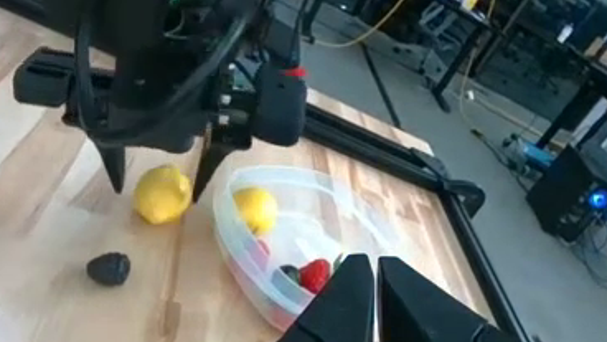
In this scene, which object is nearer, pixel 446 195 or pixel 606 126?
pixel 446 195

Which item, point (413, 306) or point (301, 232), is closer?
point (413, 306)

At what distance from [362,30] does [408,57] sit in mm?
540

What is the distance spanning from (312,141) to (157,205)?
326 mm

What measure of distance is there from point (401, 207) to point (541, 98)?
15.396 feet

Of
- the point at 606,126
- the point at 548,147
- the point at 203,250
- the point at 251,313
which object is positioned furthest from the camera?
the point at 548,147

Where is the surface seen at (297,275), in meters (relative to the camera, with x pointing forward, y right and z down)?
(0.431, -0.004, 0.084)

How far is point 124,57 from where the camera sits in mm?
285

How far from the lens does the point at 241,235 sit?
16.12 inches

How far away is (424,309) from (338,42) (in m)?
4.62

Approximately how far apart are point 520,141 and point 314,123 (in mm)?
4135

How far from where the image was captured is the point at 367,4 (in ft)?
15.07

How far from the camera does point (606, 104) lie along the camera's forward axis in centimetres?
395.8

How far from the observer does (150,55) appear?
0.936ft

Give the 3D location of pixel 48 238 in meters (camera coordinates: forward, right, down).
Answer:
(0.377, -0.175, 0.047)

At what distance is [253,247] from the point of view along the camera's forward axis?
1.321ft

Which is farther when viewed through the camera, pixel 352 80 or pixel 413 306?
pixel 352 80

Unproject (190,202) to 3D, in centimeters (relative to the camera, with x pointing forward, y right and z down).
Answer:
(48.1, -9.9, 2.8)

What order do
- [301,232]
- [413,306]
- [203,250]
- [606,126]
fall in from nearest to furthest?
[413,306] < [203,250] < [301,232] < [606,126]

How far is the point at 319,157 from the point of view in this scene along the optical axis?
680 mm

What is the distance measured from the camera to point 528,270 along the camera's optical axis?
287.1 cm

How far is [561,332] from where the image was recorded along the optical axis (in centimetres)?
249.6

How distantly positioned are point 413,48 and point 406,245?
455.1 centimetres
